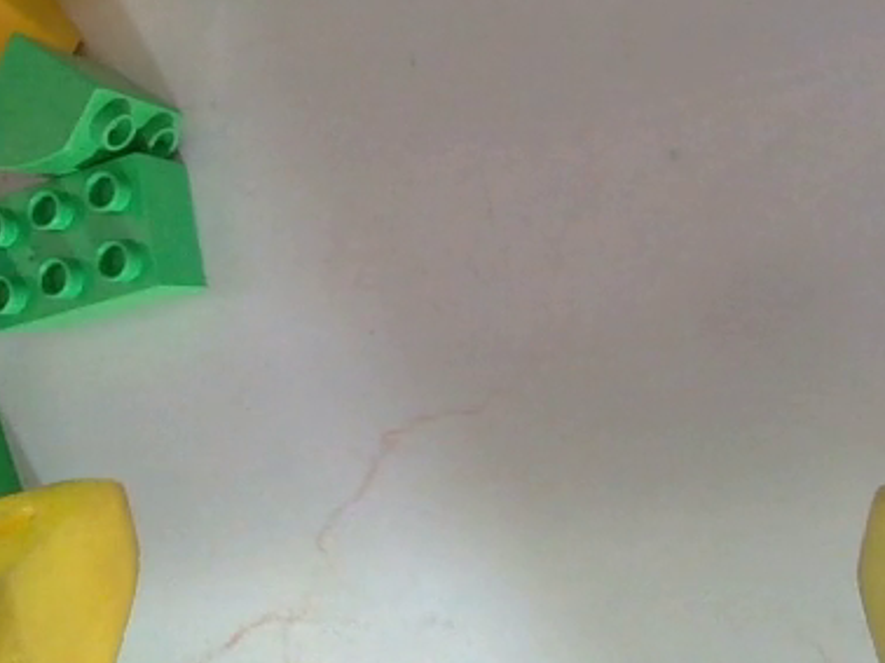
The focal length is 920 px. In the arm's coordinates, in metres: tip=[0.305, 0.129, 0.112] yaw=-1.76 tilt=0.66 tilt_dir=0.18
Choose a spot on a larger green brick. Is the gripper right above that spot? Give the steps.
Larger green brick: pixel (83, 247)
Where the gripper would land: (629, 429)
Error right in the picture ≈ -0.121 m
Error up in the picture ≈ 0.039 m
Picture right, in the arm's axes = (cos(yaw), sin(yaw)) = (cos(-1.76), sin(-1.76)) = (-0.188, -0.982)
Picture up, in the arm's axes = (-sin(yaw), cos(yaw)) = (0.982, -0.188)
Move = error right * picture right + error up * picture up = -0.121 * (-0.188, -0.982) + 0.039 * (0.982, -0.188) = (0.061, 0.111) m
Target = tip + move = (0.305, 0.129) + (0.061, 0.111) = (0.366, 0.240) m
Distance to move = sqrt(0.061^2 + 0.111^2) = 0.127 m
Lined up (within 0.02 m)? 0.127 >= 0.02, so no
